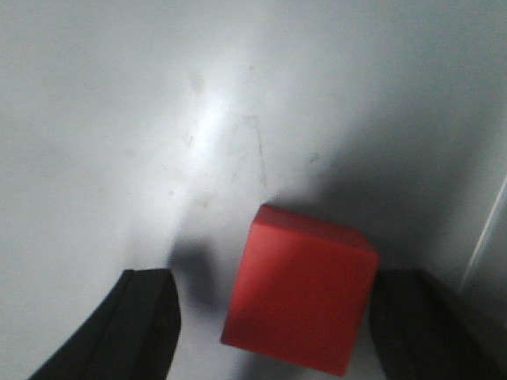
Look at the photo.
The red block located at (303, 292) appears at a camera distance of 0.111 metres.
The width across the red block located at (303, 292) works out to 0.033 metres.
